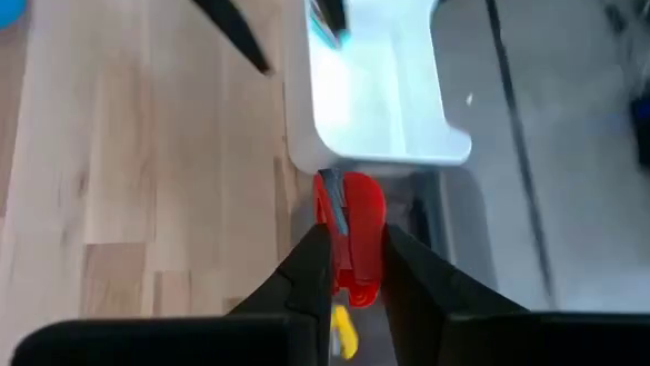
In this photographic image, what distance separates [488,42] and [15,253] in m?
2.053

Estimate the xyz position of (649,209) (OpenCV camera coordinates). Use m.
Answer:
(1.877, 0.154, 2.069)

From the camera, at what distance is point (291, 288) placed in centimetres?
6.8

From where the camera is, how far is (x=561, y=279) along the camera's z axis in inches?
65.31

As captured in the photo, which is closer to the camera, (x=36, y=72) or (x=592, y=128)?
(x=36, y=72)

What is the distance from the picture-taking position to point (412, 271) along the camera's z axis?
74mm

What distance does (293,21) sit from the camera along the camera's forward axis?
288 millimetres

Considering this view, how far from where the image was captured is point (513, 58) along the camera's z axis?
1886mm

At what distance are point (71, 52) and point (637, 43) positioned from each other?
131.73 inches

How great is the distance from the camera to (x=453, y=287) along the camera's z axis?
0.067 m

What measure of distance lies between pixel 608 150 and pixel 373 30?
229.7 cm

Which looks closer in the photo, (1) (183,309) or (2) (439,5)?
(1) (183,309)

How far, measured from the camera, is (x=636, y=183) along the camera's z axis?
207.9 cm

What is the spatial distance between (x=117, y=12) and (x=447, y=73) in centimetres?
159.4

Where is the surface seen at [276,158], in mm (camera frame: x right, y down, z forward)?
(-42, -21, 309)

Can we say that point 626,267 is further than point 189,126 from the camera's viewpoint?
Yes

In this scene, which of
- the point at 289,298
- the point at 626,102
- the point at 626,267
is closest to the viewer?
the point at 289,298

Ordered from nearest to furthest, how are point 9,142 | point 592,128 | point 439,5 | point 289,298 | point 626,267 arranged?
point 289,298, point 9,142, point 439,5, point 626,267, point 592,128

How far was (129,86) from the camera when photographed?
0.898 ft

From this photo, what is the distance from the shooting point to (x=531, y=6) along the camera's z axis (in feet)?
6.756

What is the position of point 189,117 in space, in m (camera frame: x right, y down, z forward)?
(-0.109, -0.053, 0.287)

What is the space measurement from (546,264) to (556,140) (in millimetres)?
668

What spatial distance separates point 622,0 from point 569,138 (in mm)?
1456
